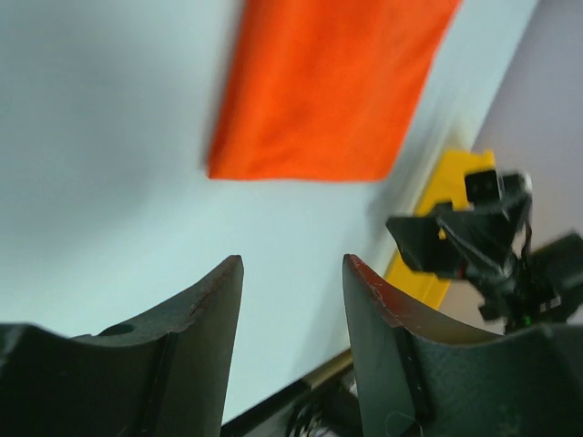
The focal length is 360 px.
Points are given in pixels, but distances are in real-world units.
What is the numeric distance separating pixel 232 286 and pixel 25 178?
0.08 meters

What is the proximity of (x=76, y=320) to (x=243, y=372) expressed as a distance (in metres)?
0.17

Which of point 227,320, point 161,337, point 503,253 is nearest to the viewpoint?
point 161,337

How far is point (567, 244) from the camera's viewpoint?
13.82 inches

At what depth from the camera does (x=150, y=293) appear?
0.18m

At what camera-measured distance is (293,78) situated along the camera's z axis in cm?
18.4

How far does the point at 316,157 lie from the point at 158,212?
4.25 inches

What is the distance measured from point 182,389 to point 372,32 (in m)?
0.21

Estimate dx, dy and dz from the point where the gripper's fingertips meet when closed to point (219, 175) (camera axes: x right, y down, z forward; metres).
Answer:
(-0.036, -0.039, 0.027)

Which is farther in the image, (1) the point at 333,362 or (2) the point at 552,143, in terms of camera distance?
(2) the point at 552,143

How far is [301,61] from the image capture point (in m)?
0.18

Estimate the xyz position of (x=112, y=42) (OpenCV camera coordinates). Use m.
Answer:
(-0.063, -0.060, 0.122)

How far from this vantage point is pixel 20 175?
4.59 inches

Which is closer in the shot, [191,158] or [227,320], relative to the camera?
[227,320]

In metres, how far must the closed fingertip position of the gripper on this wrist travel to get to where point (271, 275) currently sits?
0.12

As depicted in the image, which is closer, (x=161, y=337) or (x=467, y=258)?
(x=161, y=337)

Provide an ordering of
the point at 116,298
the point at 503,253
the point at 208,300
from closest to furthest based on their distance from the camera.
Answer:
the point at 208,300 < the point at 116,298 < the point at 503,253

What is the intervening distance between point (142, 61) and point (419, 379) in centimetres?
13.7

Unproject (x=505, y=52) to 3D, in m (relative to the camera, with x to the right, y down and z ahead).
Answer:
(0.350, -0.273, 0.587)

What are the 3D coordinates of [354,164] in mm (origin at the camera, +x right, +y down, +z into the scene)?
(48, -41, 279)

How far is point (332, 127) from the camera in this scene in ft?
0.75

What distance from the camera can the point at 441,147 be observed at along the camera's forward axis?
50.2 centimetres

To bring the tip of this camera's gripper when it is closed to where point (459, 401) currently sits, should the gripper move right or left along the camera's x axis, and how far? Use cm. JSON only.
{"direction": "right", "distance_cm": 2.6}

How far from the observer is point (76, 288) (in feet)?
0.48

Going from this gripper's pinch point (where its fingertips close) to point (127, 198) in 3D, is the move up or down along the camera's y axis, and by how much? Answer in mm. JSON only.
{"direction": "up", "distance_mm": 26}

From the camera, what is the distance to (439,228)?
0.39m

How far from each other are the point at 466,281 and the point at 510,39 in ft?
1.46
